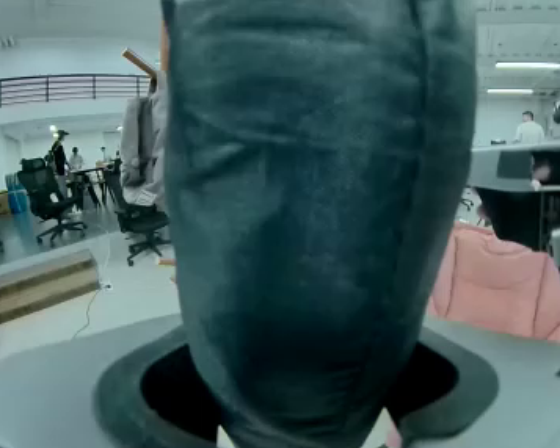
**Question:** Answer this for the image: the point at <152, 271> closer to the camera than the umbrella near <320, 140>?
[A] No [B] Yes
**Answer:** [A] No

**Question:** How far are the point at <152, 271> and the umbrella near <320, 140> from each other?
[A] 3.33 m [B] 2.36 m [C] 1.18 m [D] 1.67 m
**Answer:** [B] 2.36 m

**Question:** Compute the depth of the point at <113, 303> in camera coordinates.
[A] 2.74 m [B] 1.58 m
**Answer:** [B] 1.58 m

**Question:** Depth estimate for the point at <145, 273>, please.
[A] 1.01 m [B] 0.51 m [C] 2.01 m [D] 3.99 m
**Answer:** [C] 2.01 m

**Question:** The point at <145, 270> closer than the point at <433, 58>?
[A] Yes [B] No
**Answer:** [B] No

